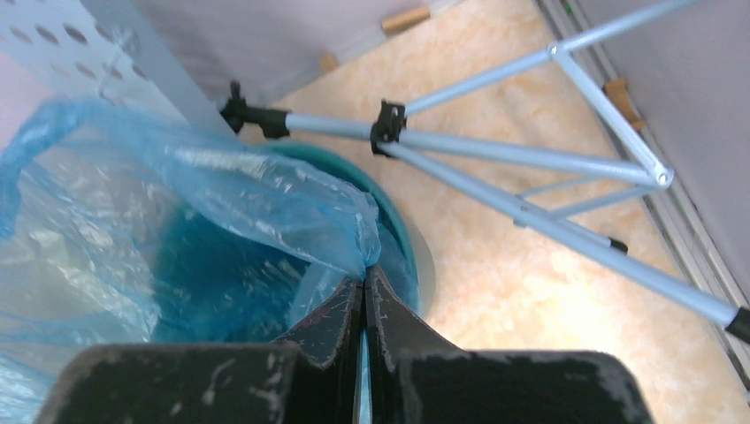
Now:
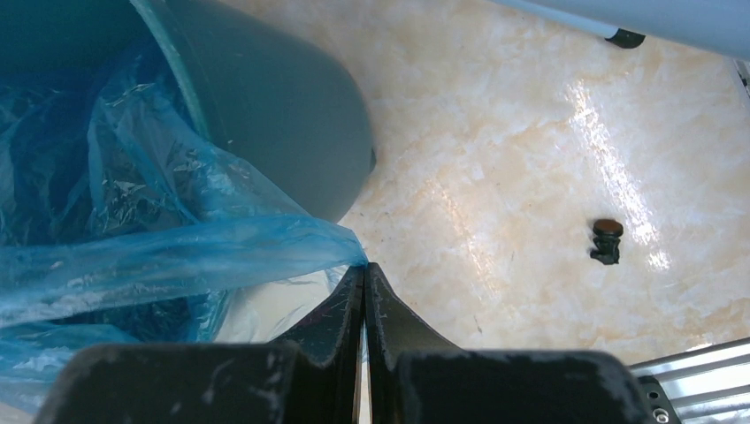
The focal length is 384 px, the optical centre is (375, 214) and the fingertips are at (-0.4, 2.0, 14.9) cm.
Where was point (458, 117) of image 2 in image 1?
[497, 281]
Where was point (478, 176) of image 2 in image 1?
[508, 327]
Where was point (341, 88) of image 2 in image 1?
[414, 244]
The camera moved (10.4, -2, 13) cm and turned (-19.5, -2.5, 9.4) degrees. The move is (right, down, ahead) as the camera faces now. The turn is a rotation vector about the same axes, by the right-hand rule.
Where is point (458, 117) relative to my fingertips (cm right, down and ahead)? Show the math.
Same point in image 1: (497, 281)
Lens distortion: small
With the camera's turn undone = (497, 281) rotated by (19.5, 2.5, -9.4) degrees = (515, 127)
Parallax in x = 515 - 458 = 57 px
Pixels from centre = 515 - 375 = 140 px
Depth = (focal length * move right - pixels from centre * move ahead) / parallax = (384 * 10.4 - 140 * 13) / 57 = (3993.6 - 1820) / 57 = 2173.6 / 57 = 38.1 cm
Right of the camera = (x - centre x) * depth / focal length = (458 - 375) * 38.1 / 384 = 8.2 cm
Down from the camera = (y - centre y) * depth / focal length = (117 - 214) * 38.1 / 384 = -9.6 cm
From the fingertips = (right, down, depth) - fingertips = (8.2, -9.6, 38.1) - (-0.4, 2.0, 14.9) = (8.6, -11.6, 23.2) cm
Would closing now pinch that exact spot? no
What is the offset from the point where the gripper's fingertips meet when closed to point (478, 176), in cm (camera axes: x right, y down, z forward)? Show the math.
Same point in image 1: (508, 327)
Lens distortion: small
With the camera's turn undone = (508, 327) rotated by (19.5, 2.5, -9.4) degrees = (529, 170)
Parallax in x = 529 - 478 = 51 px
Pixels from centre = 529 - 375 = 154 px
Depth = (focal length * move right - pixels from centre * move ahead) / parallax = (384 * 10.4 - 154 * 13) / 51 = (3993.6 - 2002) / 51 = 1991.6 / 51 = 39.1 cm
Right of the camera = (x - centre x) * depth / focal length = (478 - 375) * 39.1 / 384 = 10.5 cm
Down from the camera = (y - centre y) * depth / focal length = (176 - 214) * 39.1 / 384 = -3.9 cm
From the fingertips = (right, down, depth) - fingertips = (10.5, -3.9, 39.1) - (-0.4, 2.0, 14.9) = (10.9, -5.9, 24.2) cm
Would closing now pinch that exact spot? no
